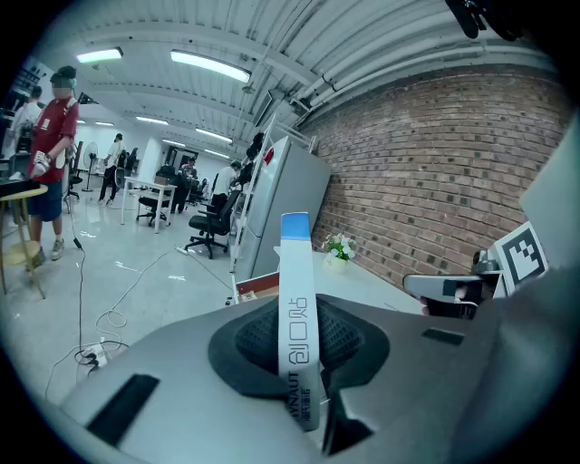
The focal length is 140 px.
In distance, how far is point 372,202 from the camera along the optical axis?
0.922 meters

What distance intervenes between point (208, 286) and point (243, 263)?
1.494 ft

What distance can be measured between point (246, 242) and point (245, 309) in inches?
50.75

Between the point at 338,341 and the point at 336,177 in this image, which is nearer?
the point at 338,341

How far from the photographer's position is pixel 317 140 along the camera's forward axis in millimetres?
1685

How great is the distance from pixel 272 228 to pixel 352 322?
1.080 m

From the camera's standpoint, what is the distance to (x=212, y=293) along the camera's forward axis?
115.1cm

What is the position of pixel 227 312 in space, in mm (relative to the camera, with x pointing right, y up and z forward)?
(-41, -53, 75)

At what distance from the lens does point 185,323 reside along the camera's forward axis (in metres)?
0.056

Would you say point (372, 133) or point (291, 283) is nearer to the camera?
point (291, 283)

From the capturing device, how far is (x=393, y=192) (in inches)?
30.94

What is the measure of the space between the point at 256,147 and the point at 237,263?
1.488 m

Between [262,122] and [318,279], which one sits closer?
[318,279]

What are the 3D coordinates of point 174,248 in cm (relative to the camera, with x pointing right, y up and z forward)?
(-160.8, -25.9, 153.4)

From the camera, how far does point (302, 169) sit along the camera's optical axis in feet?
3.624

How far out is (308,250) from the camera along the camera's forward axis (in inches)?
4.19

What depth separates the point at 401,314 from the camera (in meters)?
0.060

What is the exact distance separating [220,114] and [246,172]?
273.4 centimetres

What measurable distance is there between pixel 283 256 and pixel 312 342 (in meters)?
0.066

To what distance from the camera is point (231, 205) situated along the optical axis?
1793 millimetres

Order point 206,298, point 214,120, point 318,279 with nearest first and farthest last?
point 318,279, point 206,298, point 214,120

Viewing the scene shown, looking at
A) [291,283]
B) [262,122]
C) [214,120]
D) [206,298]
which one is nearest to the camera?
[291,283]

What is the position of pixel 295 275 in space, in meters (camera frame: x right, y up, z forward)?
(0.003, -0.034, 0.100)
